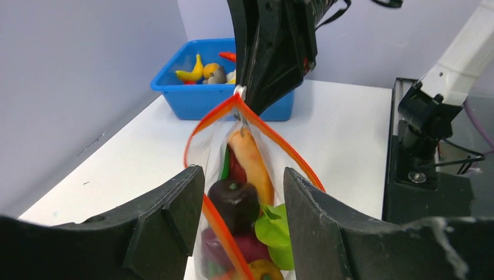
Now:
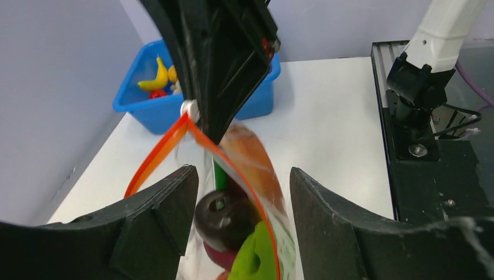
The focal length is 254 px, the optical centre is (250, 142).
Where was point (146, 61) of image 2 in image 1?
[186, 55]
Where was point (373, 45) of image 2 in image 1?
[397, 79]
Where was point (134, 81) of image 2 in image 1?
[173, 69]
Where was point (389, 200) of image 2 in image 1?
[379, 214]
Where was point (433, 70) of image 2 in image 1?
[443, 101]
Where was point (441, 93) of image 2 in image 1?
[447, 126]
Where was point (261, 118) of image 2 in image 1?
[277, 123]
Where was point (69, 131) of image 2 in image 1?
[107, 100]
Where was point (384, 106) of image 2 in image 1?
[394, 134]
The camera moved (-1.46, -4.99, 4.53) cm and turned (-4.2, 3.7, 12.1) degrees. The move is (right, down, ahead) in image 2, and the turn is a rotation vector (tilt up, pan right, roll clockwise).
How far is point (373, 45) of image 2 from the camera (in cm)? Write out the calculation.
Same point in image 1: (397, 79)
Lens distortion: small
Without the rotation = (397, 79) rotated by (4.2, -3.7, -12.1) degrees = (361, 34)
Disparity in x = 361 - 373 = -12 px
Pixels from centre = 361 - 250 = 111 px
Depth = (focal length * move right - pixels from centre * move ahead) / disparity = (254 * (-1.46) - 111 * 4.53) / (-12) = (-370.84 - 502.83) / (-12) = -873.67 / (-12) = 72.8 cm
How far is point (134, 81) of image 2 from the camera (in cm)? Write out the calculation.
Same point in image 1: (173, 69)
Lens distortion: small
Without the rotation = (173, 69) rotated by (4.2, -3.7, -12.1) degrees = (136, 67)
Disparity in y = 67 - 81 = -14 px
Pixels from centre = 67 - 142 = -75 px
Depth = (focal length * move down - pixels from centre * move ahead) / disparity = (254 * (-4.99) - (-75) * 4.53) / (-14) = (-1267.46 - (-339.75)) / (-14) = -927.71 / (-14) = 66.3 cm
